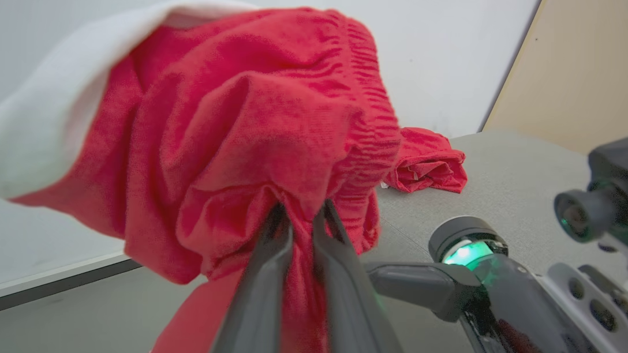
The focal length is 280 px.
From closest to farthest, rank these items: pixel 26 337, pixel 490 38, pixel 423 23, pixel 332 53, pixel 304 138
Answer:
pixel 304 138
pixel 332 53
pixel 26 337
pixel 423 23
pixel 490 38

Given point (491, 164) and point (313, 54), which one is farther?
point (491, 164)

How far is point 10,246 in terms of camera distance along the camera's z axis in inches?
19.44

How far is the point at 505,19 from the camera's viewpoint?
1245 mm

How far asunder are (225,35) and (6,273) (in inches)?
30.50

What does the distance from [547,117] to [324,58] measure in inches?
64.37

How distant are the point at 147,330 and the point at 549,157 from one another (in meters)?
1.087

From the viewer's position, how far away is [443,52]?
1080 mm

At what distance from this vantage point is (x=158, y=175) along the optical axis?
4.04 inches

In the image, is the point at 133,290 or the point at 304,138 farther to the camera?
the point at 133,290

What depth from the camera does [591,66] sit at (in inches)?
45.21

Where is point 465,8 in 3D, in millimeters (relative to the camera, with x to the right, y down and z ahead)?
(547, -607, 1032)

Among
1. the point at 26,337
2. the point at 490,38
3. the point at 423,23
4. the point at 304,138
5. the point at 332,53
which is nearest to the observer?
the point at 304,138

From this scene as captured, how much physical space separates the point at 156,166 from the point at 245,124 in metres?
0.045

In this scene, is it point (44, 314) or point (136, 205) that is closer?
point (136, 205)

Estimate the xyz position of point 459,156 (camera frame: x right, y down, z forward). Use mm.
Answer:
(289, -41, 575)

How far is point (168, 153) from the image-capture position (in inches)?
3.71

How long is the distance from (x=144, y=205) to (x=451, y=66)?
1.308m

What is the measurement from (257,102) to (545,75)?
1.669 metres

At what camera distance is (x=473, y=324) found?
132 mm

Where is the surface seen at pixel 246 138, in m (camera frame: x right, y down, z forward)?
(-0.020, -0.011, 0.084)

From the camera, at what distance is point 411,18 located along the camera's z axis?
893 mm

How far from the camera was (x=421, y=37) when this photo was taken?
3.172 feet
